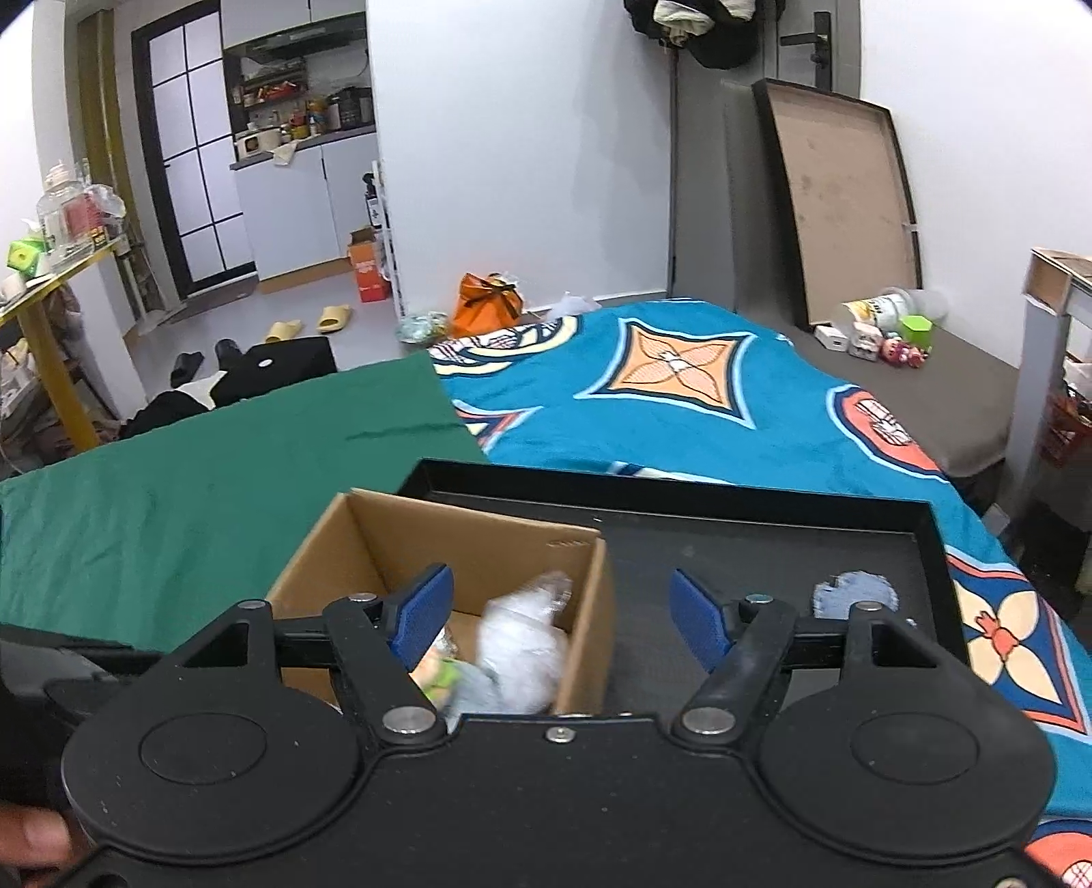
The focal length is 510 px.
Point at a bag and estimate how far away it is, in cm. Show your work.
Position in the image: (491, 303)
Endpoints: (456, 306), (523, 306)
Apparent span = 523 - 456 = 67 px
Physical span ≈ 18.6 cm
Depth = focal length · physical span / apparent span = 510 · 18.6 / 67 = 141.6 cm
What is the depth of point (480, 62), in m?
1.074
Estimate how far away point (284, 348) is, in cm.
116.3
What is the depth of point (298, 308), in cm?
199.8
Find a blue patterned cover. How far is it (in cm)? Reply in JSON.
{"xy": [680, 386], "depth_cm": 50.4}
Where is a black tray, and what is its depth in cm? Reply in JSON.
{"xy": [744, 541], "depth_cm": 33.1}
